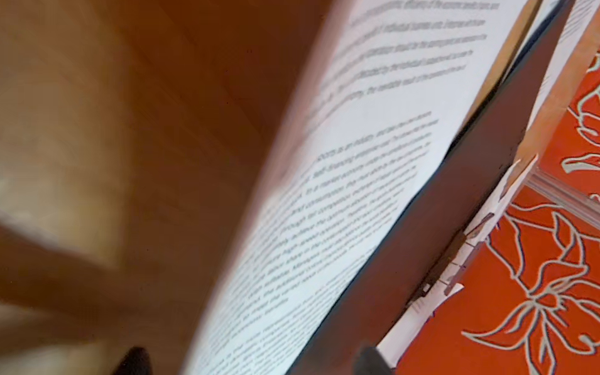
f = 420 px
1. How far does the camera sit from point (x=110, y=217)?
roughly 8 cm
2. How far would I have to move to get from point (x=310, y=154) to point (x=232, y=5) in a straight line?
roughly 6 cm
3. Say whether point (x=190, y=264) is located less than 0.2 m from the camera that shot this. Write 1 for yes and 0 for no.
1
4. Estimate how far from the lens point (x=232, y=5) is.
roughly 7 cm
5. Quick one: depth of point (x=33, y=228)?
roughly 6 cm
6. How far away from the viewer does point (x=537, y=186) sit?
roughly 104 cm
